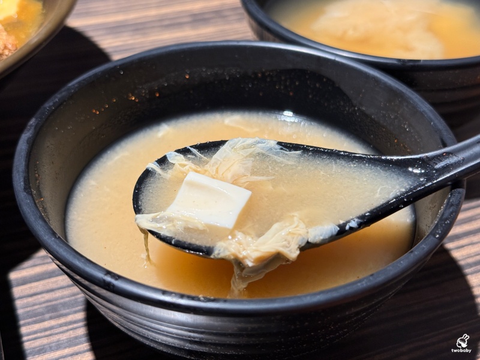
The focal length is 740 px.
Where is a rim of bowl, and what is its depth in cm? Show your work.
Location: (221, 303)
Edges: (16, 195), (448, 231)
Span in pixels = √((448 − 16)² + (231 − 195)²) = 433 px
True span ≈ 11.3 cm
Depth = focal length × true span / span in pixels = 740 × 11.3 / 433 = 19.3 cm
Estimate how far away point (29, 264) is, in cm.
26.2
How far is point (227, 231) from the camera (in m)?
0.22
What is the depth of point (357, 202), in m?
0.23
